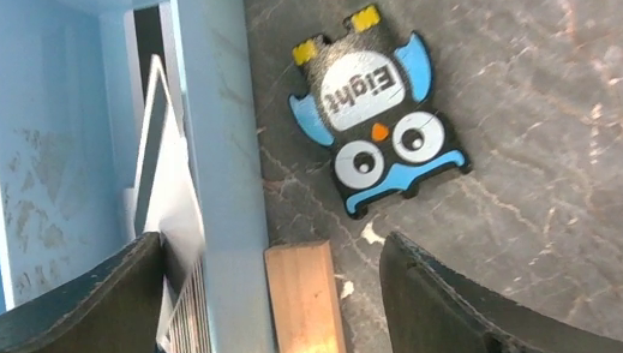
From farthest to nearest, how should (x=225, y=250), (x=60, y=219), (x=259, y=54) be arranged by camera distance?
1. (x=259, y=54)
2. (x=60, y=219)
3. (x=225, y=250)

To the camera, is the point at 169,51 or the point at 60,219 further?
the point at 169,51

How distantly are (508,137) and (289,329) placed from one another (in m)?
0.11

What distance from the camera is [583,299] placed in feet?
0.64

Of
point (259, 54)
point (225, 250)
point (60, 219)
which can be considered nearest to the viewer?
point (225, 250)

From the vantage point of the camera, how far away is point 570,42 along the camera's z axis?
191 mm

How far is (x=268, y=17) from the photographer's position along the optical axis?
0.22 metres

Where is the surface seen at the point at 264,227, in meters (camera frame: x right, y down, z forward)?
(-0.020, 0.022, 0.218)

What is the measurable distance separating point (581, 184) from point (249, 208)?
0.398ft

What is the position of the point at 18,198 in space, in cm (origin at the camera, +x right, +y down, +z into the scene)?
(-10.2, 0.8, 17.4)

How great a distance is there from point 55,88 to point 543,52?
7.26 inches

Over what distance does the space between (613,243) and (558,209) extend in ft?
0.07

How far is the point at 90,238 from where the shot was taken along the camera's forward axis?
0.21 m

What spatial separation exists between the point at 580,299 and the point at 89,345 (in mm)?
174

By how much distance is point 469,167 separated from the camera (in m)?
0.18

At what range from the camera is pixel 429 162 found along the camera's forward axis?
0.19 metres

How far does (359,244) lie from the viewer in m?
0.21

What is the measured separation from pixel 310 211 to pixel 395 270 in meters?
0.09

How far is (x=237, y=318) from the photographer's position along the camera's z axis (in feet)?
0.58

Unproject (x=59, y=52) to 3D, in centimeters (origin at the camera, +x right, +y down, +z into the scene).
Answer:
(-10.2, -5.0, 20.2)

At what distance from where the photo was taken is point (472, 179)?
0.20 meters

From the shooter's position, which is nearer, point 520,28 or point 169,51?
point 520,28
